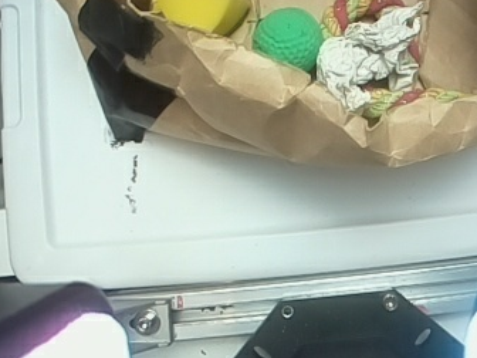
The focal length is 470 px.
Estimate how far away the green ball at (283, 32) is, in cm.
27.8
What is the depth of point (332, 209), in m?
0.293
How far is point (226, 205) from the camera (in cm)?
29.4
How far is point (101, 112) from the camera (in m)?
0.302
